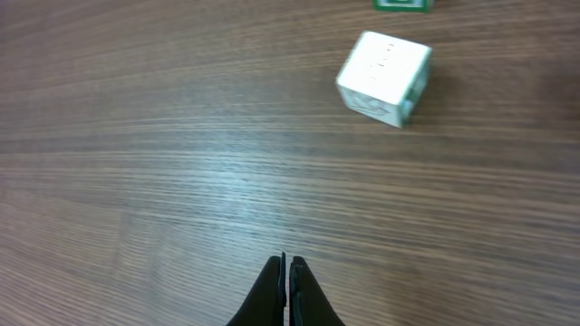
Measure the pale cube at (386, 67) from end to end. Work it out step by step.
Physical size ≈ 4.0 cm
Opposite edges: (366, 115), (399, 38)
Apparent size = sqrt((399 - 366)^2 + (115 - 38)^2) = 84 px
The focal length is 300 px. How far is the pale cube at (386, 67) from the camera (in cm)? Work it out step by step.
Depth = focal length * physical size / apparent size = 300 * 4.0 / 84 = 14.3 cm
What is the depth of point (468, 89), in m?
0.148
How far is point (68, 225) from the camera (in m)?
0.230
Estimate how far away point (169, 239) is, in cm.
19.1
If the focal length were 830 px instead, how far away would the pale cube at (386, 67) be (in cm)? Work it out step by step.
Depth = focal length * physical size / apparent size = 830 * 4.0 / 84 = 39.5 cm
